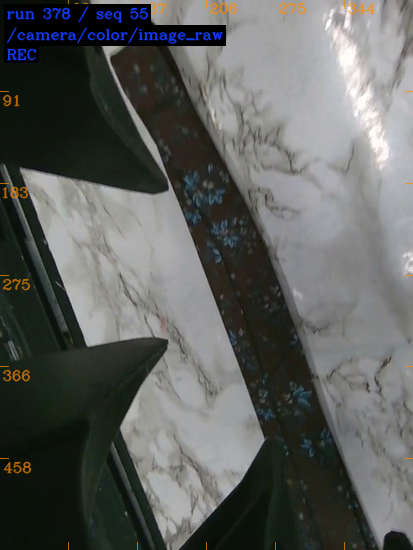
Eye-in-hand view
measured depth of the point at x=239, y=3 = 19.6 centimeters
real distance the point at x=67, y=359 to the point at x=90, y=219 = 19.2 centimeters
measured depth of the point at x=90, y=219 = 27.9 centimeters
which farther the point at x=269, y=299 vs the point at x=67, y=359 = The point at x=269, y=299
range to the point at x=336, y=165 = 19.6 centimeters
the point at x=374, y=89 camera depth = 18.0 centimeters
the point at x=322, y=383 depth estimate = 23.1 centimeters
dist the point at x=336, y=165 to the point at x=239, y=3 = 11.1 centimeters
